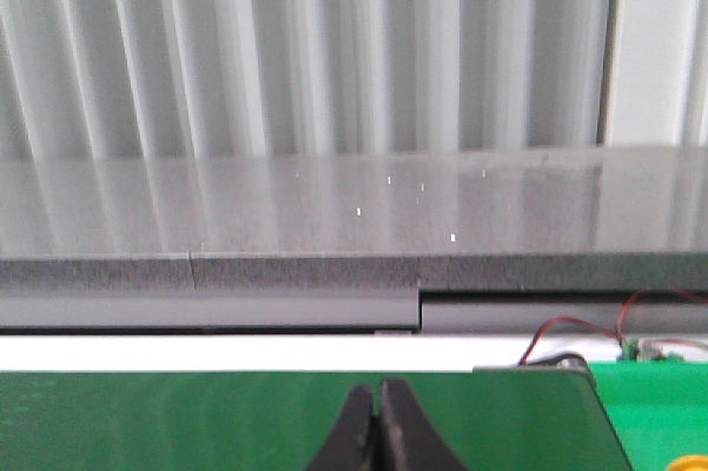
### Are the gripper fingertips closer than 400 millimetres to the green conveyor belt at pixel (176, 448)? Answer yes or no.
yes

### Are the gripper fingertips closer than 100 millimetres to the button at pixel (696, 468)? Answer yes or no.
no

